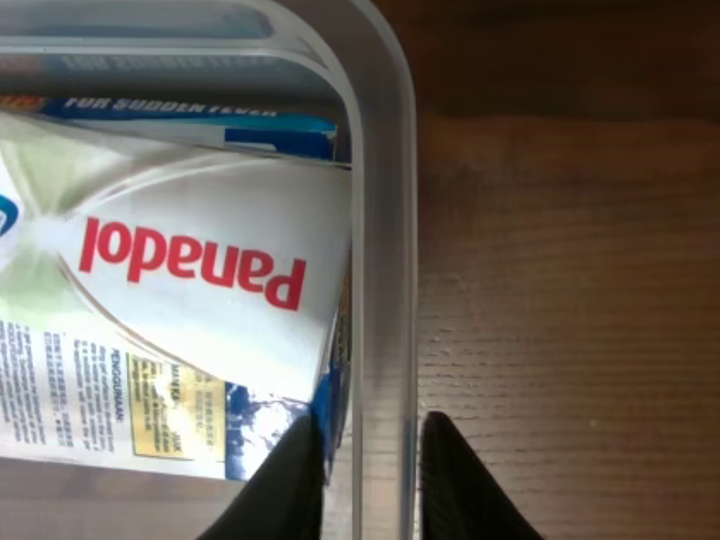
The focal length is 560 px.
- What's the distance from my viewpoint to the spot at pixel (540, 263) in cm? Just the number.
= 17.2
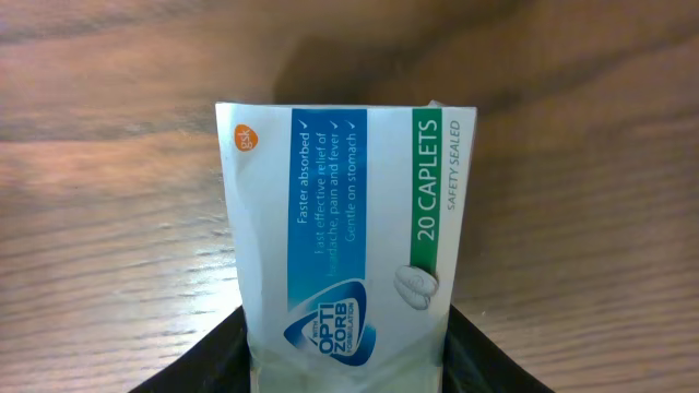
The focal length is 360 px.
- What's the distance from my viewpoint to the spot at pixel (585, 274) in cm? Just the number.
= 10.9
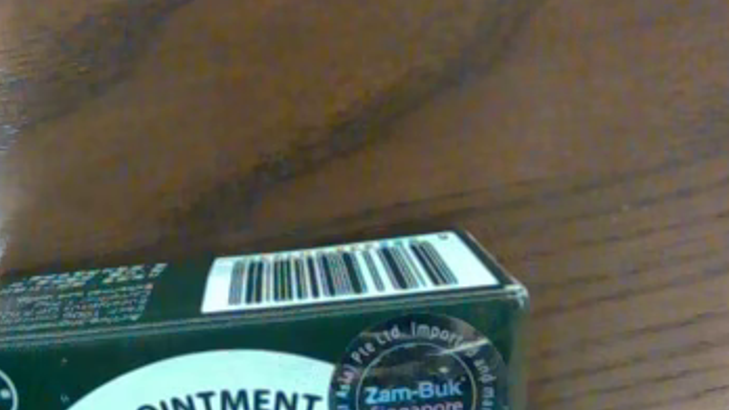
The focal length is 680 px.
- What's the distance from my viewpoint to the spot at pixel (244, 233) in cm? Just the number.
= 8.9
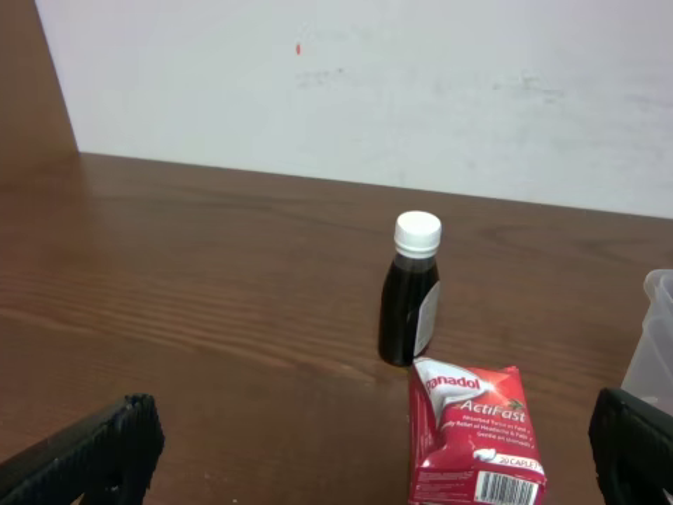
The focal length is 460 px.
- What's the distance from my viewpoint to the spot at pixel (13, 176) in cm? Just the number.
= 63.0
